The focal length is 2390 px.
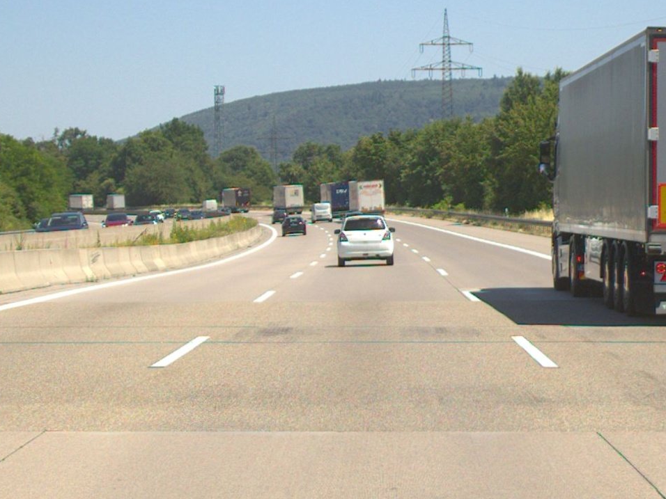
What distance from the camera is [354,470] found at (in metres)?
14.0

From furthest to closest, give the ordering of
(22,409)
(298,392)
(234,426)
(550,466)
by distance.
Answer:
(298,392)
(22,409)
(234,426)
(550,466)

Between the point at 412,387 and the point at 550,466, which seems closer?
the point at 550,466

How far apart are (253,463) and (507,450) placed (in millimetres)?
1770

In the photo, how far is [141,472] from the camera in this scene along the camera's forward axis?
13837 millimetres

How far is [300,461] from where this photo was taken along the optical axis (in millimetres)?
14514

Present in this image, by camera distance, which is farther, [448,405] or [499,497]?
[448,405]

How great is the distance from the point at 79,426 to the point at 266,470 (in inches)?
123

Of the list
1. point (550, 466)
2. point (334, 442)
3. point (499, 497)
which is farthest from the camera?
point (334, 442)

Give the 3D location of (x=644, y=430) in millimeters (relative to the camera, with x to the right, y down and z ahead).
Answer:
(2155, 1249, 16495)

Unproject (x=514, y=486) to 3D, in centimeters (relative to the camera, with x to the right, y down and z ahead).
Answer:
(100, 130, 1314)

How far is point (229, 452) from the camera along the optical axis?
49.2 ft

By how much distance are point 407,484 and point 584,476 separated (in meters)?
1.10

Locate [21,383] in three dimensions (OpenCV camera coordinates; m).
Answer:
(-2.73, 1.17, 21.05)

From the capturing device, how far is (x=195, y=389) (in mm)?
19968

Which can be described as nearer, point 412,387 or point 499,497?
point 499,497

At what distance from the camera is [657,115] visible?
1285 inches

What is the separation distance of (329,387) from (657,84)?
44.4ft

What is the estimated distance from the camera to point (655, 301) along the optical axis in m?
33.4

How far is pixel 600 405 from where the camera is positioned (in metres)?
18.4

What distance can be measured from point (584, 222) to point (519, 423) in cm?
2646

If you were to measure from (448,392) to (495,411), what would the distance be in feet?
5.66

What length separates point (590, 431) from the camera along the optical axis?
1643 centimetres
